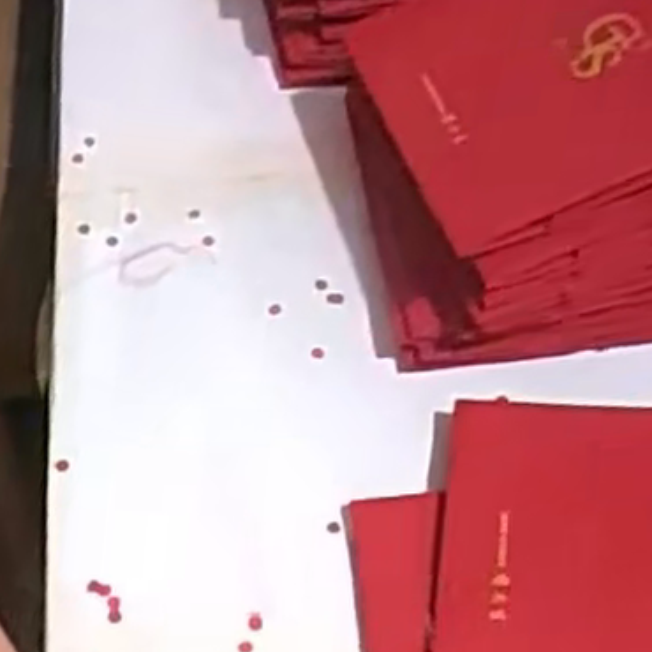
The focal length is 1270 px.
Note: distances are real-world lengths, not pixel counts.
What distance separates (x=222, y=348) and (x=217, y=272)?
0.04 metres

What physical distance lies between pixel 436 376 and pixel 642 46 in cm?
14.8

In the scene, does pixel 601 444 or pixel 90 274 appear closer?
pixel 601 444

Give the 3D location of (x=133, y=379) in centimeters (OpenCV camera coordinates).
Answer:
(-7.7, 2.1, 50.4)

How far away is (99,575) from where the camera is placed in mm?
453

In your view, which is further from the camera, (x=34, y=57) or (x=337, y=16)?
(x=34, y=57)

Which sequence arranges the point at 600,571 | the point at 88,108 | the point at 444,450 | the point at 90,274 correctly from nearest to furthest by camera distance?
the point at 600,571
the point at 444,450
the point at 90,274
the point at 88,108

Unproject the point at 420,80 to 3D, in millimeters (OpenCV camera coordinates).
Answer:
(38, -98, 509)

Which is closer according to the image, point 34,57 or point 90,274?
point 90,274

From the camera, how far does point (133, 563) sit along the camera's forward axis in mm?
456

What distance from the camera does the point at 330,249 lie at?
53.2cm

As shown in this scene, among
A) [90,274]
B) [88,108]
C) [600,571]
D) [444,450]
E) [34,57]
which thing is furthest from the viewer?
[34,57]

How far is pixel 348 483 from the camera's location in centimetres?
47.3

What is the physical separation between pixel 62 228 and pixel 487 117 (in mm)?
193

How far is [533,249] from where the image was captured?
1.487ft

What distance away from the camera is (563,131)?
46.6 cm

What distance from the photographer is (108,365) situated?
508 millimetres

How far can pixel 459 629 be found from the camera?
424 millimetres

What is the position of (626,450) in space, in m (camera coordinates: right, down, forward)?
(0.106, 0.044, 0.449)

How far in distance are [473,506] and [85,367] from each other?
166 millimetres

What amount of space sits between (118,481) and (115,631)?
2.43 inches

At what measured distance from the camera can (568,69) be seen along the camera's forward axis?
0.49 m

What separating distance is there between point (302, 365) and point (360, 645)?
12.3 cm
